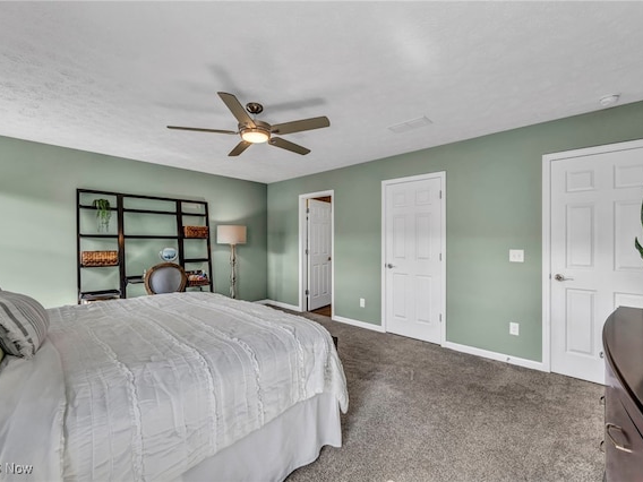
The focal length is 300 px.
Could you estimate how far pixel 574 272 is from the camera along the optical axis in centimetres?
265

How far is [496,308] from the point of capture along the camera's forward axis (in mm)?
3128

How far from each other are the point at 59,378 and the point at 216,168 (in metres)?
3.97

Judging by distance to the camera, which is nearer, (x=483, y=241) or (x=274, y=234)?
(x=483, y=241)

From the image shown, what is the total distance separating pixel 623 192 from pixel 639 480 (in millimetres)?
2632

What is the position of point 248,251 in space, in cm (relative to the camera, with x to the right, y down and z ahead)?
(-135, 20, 557)

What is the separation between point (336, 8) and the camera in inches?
58.7

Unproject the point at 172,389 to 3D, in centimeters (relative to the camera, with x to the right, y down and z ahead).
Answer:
(-58, 59, 118)

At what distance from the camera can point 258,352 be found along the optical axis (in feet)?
4.92

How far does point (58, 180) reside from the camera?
3.71 meters

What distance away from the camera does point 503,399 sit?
232 cm

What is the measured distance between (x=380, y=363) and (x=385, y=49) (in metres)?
2.78

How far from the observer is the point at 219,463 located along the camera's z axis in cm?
132

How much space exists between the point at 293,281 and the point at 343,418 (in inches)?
135

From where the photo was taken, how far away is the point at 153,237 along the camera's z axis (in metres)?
4.34

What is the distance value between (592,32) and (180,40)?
2.34 metres

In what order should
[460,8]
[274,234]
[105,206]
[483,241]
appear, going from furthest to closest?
1. [274,234]
2. [105,206]
3. [483,241]
4. [460,8]

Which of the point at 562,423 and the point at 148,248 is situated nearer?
the point at 562,423

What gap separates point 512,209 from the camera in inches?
119

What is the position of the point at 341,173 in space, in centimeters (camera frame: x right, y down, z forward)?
(32, -105, 462)

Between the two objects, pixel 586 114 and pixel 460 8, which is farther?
pixel 586 114

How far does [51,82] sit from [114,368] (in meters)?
2.26

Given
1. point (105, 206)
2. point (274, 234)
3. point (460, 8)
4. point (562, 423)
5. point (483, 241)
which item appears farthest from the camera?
point (274, 234)
